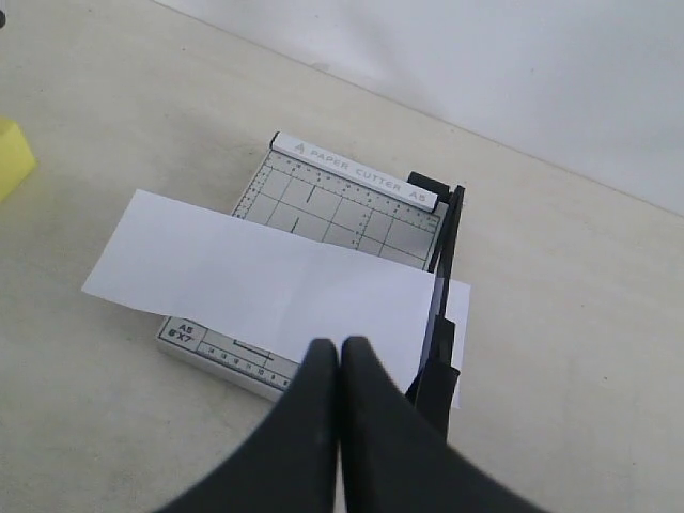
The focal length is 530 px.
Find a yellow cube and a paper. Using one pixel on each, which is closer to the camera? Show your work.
Yellow cube: at (17, 160), depth ≈ 47.5 cm
Paper: at (274, 289), depth ≈ 43.1 cm
Comparison: 43.1 < 47.5
Closer: paper
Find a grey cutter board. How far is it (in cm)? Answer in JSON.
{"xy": [293, 197], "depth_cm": 48.0}
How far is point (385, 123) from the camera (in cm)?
59.2
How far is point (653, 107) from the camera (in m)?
0.496
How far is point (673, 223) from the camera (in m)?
0.579
